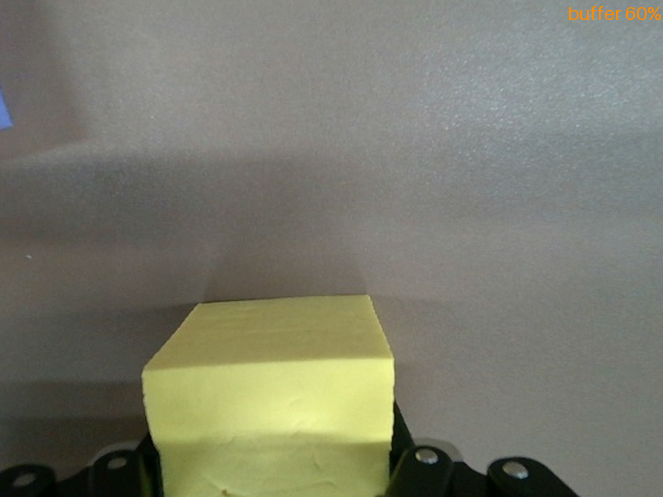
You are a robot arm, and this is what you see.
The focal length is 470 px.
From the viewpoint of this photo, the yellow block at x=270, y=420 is 117 mm away.
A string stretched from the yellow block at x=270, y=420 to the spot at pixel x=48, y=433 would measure 122 mm.
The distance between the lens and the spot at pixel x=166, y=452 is 119 mm.
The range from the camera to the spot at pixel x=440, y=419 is 181 mm.
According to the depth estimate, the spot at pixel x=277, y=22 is 151 mm from the camera.
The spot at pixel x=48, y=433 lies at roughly 183 mm from the camera.
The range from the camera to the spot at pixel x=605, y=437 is 182 mm.
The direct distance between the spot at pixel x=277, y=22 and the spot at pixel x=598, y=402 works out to 179 mm.
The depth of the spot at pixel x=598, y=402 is 179 mm.
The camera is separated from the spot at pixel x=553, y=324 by 173 mm.
